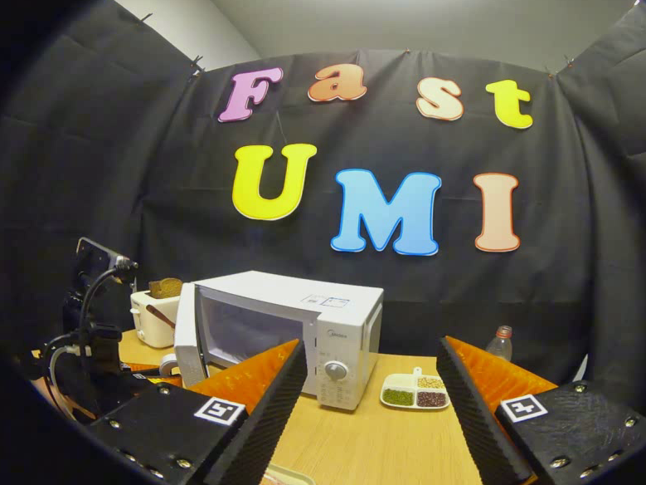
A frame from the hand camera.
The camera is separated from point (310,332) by 43.5 centimeters.
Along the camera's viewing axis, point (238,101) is 100.5 centimeters out.
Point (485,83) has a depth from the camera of 75.2 centimeters.
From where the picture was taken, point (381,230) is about 82.9 centimeters away.
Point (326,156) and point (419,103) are 42.8 centimeters apart.
